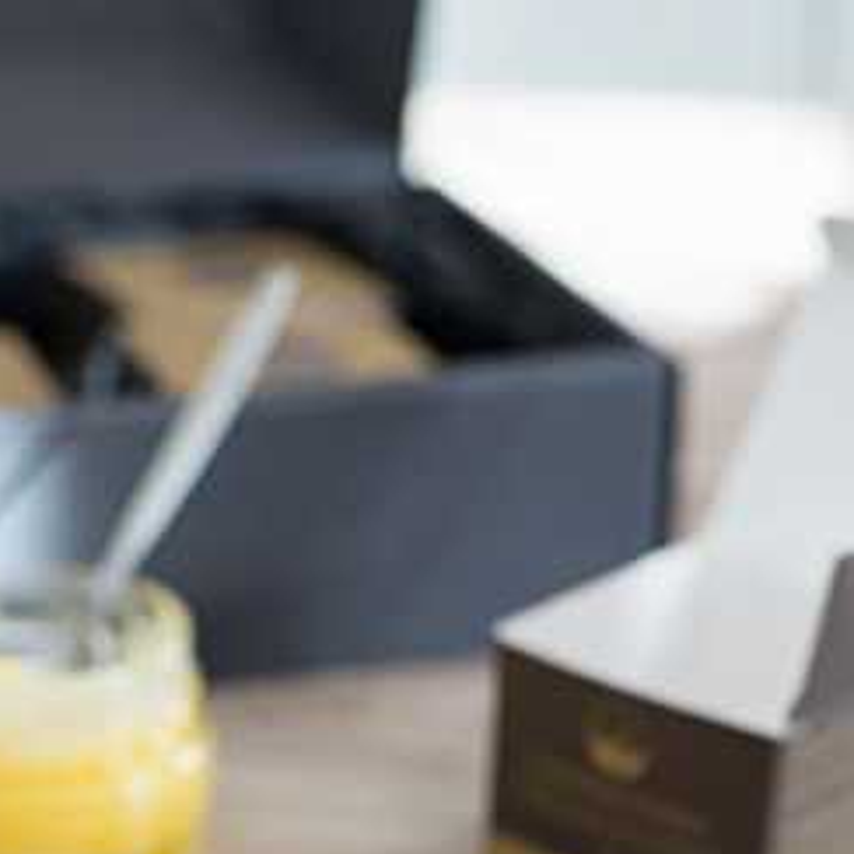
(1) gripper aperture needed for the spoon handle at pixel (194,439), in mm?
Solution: Approximately 9 mm.
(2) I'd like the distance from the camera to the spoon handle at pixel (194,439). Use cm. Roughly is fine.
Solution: I'd say 84 cm.
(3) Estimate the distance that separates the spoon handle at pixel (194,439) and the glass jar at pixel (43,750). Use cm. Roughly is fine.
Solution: I get 8 cm.
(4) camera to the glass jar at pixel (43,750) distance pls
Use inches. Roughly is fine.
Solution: I'd say 31 in.
